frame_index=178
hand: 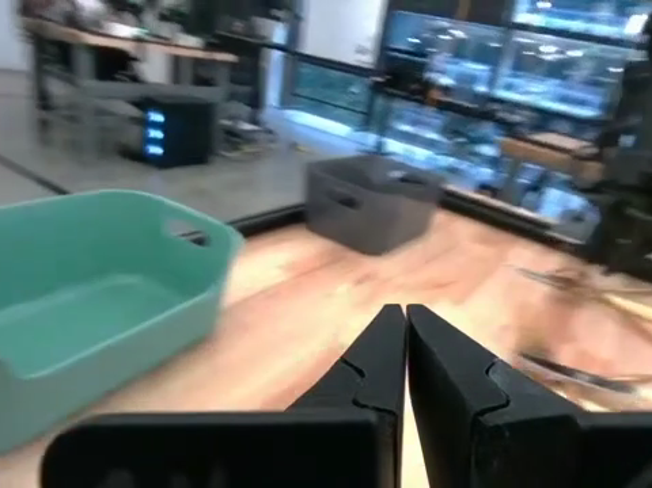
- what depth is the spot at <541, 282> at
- 0.55 m.
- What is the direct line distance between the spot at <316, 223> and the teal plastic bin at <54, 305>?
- 0.30 m.
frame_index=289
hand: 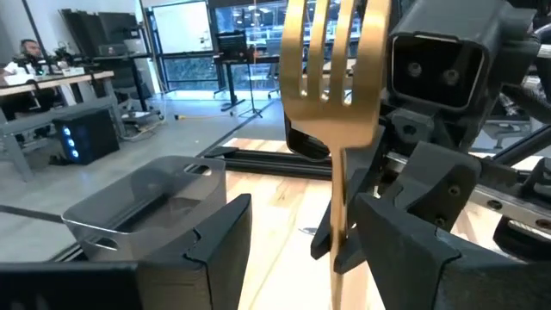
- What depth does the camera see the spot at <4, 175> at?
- 2.68 m.
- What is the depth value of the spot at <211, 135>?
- 3.25 m.
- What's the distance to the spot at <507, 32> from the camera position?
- 0.13 m.
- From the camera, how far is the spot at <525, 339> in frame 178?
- 0.42 m.
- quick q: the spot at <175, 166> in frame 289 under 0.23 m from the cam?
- No.
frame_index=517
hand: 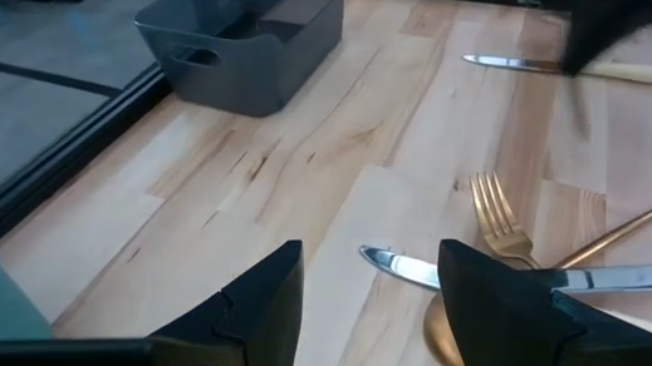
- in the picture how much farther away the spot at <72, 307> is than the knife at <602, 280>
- 0.04 m.
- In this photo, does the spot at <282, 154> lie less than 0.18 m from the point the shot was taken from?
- No.
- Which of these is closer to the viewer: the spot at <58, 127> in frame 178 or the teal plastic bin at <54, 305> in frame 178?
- The teal plastic bin at <54, 305> in frame 178.
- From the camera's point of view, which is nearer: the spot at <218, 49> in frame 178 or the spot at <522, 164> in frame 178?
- The spot at <522, 164> in frame 178.
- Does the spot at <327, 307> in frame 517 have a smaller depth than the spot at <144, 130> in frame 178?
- Yes.
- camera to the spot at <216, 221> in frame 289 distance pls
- 0.08 m.
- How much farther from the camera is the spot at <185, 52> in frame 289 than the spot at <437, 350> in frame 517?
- 4.12 m.
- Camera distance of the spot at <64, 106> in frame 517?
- 1.89 m.
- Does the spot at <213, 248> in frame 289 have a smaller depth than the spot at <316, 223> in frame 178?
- Yes.
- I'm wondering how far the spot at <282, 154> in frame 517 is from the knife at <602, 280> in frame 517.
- 0.24 m.
